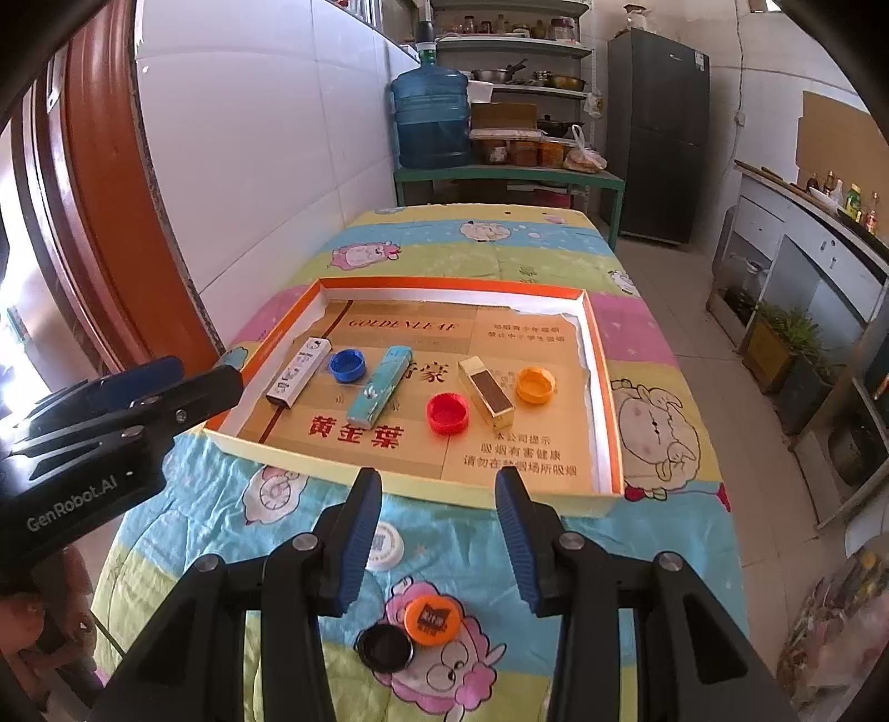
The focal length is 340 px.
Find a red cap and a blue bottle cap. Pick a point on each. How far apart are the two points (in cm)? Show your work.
Red cap: at (445, 410), depth: about 25.5 cm
Blue bottle cap: at (347, 364), depth: about 29.6 cm
Difference in the image plane: about 9.5 cm
Depth difference = 29.6 - 25.5 = 4.1 cm
Straight-line distance = sqrt(difference in the image plane^2 + depth difference^2) = sqrt(9.5^2 + 4.1^2) = 10.3 cm
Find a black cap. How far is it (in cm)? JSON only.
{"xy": [384, 647], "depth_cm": 14.0}
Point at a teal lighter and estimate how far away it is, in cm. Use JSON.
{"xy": [362, 415], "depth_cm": 24.7}
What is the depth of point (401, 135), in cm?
95.1
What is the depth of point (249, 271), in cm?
38.4
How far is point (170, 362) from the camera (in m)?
0.146
